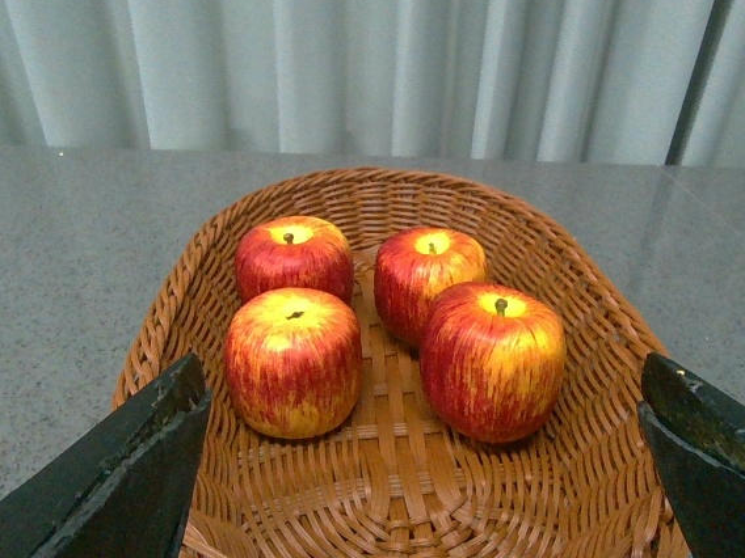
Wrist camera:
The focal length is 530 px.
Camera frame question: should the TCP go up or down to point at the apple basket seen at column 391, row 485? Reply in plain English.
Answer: Go down to aim at the apple basket.
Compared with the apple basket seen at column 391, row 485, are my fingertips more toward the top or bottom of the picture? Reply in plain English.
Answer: The fingertips are nearer the top of the picture than the apple basket seen at column 391, row 485.
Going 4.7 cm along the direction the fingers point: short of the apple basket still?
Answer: Yes
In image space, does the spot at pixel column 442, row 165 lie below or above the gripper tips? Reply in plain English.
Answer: In the image, the spot at pixel column 442, row 165 is above the gripper tips.
